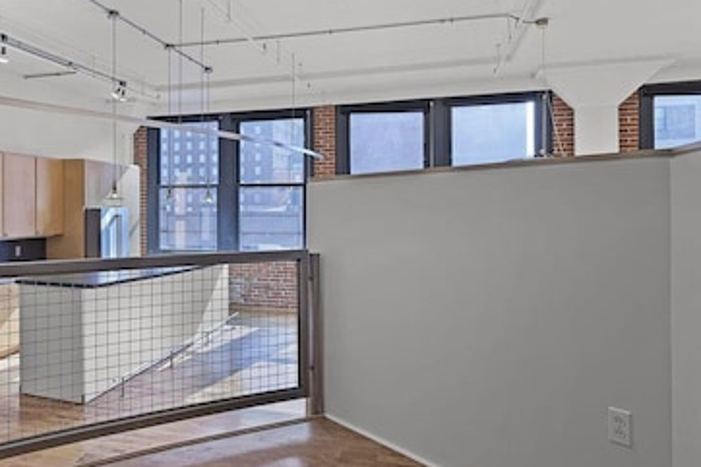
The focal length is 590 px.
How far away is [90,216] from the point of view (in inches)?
270

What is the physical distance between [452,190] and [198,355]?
121 inches

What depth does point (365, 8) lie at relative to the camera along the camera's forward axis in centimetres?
496

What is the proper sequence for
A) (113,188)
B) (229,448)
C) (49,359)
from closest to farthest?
(229,448) < (49,359) < (113,188)

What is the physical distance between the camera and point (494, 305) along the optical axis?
2.62 meters

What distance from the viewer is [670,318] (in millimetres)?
2073

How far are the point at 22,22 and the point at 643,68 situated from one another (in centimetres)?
627

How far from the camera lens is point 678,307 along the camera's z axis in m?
2.03

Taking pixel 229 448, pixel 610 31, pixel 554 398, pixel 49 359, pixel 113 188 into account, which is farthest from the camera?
pixel 113 188

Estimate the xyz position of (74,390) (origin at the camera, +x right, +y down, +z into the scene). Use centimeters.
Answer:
(-182, 104, 371)

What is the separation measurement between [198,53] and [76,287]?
350 centimetres

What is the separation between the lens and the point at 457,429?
2.78 metres

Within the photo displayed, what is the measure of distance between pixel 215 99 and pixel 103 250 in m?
2.70

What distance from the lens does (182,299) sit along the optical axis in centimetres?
481

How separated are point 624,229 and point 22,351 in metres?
3.61

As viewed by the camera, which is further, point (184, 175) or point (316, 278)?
point (184, 175)

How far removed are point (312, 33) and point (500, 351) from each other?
12.8 feet

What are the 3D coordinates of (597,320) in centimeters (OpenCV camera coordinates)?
(85, 30, 227)

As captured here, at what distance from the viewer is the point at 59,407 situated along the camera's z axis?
11.8ft

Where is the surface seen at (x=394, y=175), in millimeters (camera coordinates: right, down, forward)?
(206, -301, 3102)

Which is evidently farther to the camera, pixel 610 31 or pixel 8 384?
pixel 610 31

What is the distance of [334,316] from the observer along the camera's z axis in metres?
3.38

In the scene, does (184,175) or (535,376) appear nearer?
(535,376)
